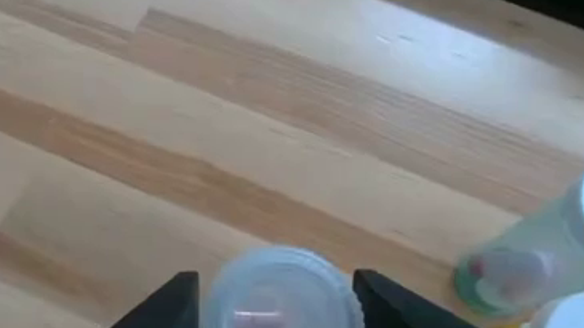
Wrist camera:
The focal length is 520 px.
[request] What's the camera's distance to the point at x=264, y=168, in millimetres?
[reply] 172 millimetres
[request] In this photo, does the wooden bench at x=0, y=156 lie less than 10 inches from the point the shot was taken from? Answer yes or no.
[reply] yes
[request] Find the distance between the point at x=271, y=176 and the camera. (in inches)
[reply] 6.8 inches
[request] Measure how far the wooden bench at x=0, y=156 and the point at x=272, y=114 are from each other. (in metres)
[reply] 0.091 metres
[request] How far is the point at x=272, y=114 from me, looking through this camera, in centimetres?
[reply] 18.3 centimetres
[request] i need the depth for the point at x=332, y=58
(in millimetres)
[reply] 199 millimetres
